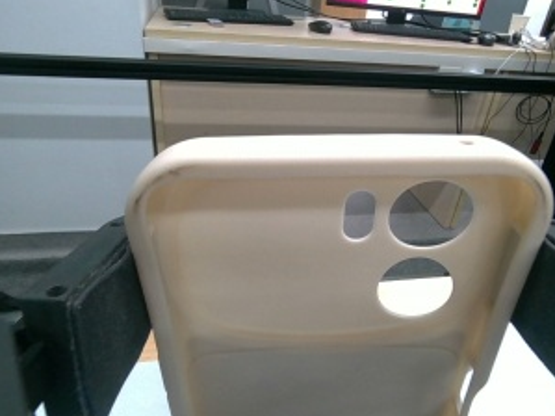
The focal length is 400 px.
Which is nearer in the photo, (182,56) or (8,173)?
(182,56)

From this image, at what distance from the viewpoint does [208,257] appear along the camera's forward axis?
7.7cm

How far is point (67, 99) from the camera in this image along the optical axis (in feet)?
3.912

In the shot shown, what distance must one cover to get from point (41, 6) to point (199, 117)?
51.0cm

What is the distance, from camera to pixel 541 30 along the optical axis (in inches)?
66.03

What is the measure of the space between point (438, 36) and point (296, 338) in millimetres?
1635

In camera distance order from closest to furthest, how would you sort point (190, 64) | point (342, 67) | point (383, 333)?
point (383, 333)
point (190, 64)
point (342, 67)

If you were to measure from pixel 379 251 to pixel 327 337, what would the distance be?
0.075ft

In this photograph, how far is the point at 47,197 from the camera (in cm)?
133.2

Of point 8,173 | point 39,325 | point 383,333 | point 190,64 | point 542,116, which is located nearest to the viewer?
point 39,325

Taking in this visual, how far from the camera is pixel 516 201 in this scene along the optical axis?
74 millimetres

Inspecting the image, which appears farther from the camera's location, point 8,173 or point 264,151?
point 8,173

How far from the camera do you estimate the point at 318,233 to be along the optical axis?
0.250 feet

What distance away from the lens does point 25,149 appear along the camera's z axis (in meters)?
1.241

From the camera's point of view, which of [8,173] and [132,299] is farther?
[8,173]

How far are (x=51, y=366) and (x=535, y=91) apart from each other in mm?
1314

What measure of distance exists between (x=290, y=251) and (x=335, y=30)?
149.2cm

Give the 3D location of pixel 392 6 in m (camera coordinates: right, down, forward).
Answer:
(0.454, -0.792, 1.555)

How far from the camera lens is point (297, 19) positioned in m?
1.538

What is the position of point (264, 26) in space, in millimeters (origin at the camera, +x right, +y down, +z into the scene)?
(-43, -611, 1348)

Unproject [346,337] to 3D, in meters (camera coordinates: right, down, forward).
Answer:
(0.015, 0.028, 0.087)

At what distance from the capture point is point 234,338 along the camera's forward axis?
86 millimetres
